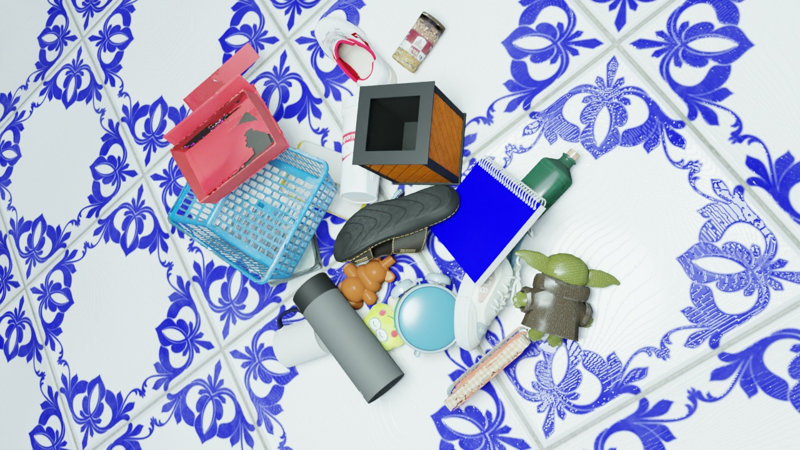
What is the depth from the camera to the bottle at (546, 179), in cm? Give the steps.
Edge pixels: (576, 152), (536, 192)
Real span across the line of sight ≈ 9.9 cm
Span in the image = √((576 - 536)² + (192 - 152)²) = 57 px
Focal length ≈ 570 px
Depth = focal length × real span / span in the image = 570 × 9.9 / 57 = 99.0 cm
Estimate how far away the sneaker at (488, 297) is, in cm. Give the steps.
Edge pixels: (509, 260), (455, 340)
Real span across the line of sight ≈ 16.5 cm
Span in the image = √((509 - 455)² + (340 - 260)²) = 97 px
Depth = focal length × real span / span in the image = 570 × 16.5 / 97 = 97.0 cm
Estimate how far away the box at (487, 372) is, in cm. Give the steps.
Edge pixels: (444, 404), (527, 333)
Real span across the line of sight ≈ 18.6 cm
Span in the image = √((527 - 444)² + (404 - 333)²) = 109 px
Depth = focal length × real span / span in the image = 570 × 18.6 / 109 = 97.3 cm
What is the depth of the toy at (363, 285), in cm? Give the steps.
Edge pixels: (341, 282), (392, 282)
Real span across the line of sight ≈ 9.9 cm
Span in the image = 392 - 341 = 51 px
Depth = focal length × real span / span in the image = 570 × 9.9 / 51 = 110.6 cm
